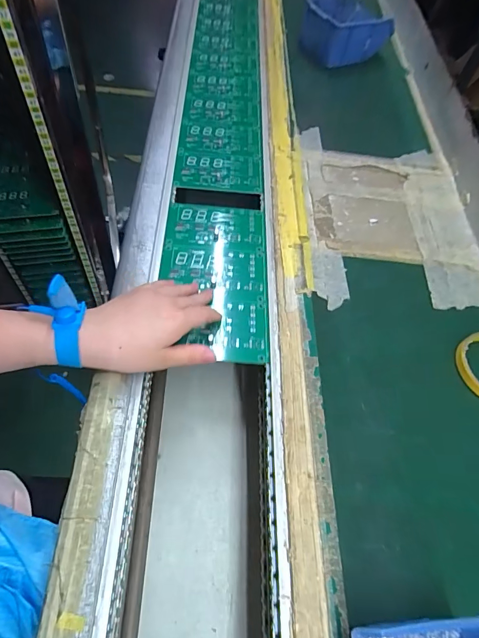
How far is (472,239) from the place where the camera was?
539mm

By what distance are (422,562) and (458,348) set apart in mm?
219

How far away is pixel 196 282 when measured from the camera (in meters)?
0.437

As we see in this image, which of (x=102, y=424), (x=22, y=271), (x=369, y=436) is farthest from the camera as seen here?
(x=22, y=271)

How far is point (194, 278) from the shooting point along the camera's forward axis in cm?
44.2

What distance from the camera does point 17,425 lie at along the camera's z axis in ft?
2.204

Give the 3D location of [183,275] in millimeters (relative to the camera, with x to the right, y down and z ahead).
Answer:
(-68, -47, 441)

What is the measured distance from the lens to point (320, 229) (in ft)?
1.659

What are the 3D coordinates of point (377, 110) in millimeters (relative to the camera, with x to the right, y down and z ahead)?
(231, -353, 711)

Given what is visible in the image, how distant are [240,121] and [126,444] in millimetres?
545

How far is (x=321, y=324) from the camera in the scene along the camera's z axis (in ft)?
1.368

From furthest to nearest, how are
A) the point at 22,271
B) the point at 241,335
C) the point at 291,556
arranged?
the point at 22,271 → the point at 241,335 → the point at 291,556

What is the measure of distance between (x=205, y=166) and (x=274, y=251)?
18.9 cm

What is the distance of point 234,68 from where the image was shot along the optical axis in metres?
0.738

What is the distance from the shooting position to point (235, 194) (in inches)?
21.27

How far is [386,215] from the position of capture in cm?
54.1

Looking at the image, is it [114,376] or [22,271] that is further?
[22,271]

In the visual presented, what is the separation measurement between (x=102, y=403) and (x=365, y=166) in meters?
0.498

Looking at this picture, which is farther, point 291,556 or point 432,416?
point 432,416

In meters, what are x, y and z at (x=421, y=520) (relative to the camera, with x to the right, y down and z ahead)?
(0.153, 0.174, 0.325)

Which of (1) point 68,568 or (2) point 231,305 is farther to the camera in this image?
(2) point 231,305

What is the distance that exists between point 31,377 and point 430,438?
0.653 metres

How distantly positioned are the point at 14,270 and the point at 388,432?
779mm
